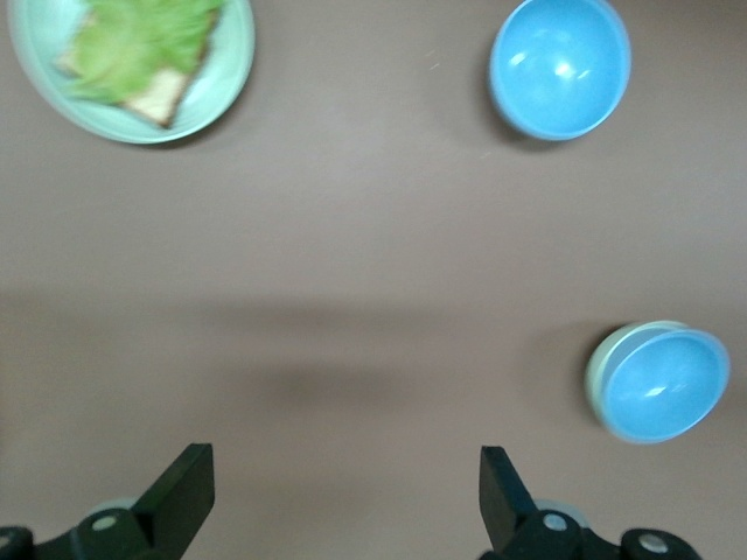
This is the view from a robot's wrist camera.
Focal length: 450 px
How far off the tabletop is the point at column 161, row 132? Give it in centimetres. 1.6 cm.
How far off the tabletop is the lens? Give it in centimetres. 48.4 cm.
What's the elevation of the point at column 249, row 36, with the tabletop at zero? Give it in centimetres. 1.6 cm.
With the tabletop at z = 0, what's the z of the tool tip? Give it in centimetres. 33.1 cm.
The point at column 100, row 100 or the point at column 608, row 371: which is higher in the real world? The point at column 608, row 371.
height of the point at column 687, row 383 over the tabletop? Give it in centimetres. 3.8 cm.
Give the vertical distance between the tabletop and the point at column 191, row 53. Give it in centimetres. 2.6 cm.
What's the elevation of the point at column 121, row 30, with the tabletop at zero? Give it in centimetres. 3.3 cm.
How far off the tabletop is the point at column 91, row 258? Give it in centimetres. 0.0 cm.
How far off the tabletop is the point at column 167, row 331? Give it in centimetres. 0.0 cm.
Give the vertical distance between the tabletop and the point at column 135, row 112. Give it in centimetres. 1.6 cm.
